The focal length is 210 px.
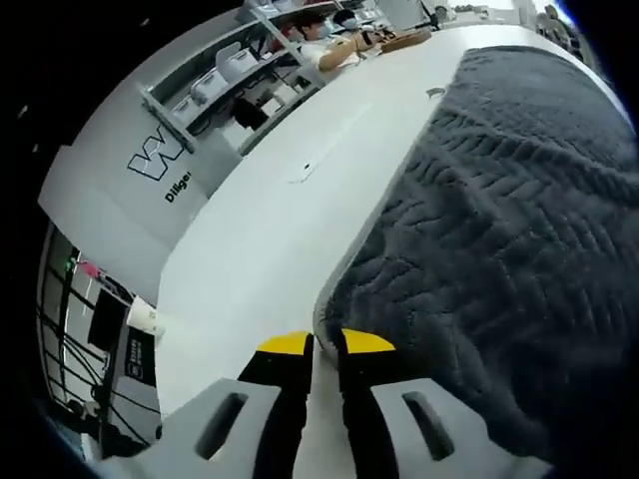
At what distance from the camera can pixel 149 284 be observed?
1.65 meters

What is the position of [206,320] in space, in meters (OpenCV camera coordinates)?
(-0.150, 0.104, 0.226)

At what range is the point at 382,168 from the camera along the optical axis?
0.20 metres

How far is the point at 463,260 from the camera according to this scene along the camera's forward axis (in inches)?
3.97

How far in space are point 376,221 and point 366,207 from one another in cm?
2.7

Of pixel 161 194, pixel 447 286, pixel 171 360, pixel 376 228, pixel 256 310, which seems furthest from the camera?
pixel 161 194

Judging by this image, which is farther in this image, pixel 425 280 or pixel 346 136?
pixel 346 136

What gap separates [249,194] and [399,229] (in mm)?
348

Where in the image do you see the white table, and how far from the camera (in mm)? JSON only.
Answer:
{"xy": [269, 230], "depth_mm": 260}

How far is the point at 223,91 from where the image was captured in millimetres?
1370

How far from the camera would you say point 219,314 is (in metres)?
0.22

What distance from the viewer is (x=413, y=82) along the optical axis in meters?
0.31

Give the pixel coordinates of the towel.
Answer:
(509, 230)

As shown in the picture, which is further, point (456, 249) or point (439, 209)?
point (439, 209)

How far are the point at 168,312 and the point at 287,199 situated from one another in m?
0.35

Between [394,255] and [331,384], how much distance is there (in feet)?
0.30

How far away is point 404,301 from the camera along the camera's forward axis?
11.0 centimetres

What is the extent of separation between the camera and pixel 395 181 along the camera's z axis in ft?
0.57

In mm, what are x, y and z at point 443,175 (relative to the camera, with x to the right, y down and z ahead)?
(95, -50, 141)
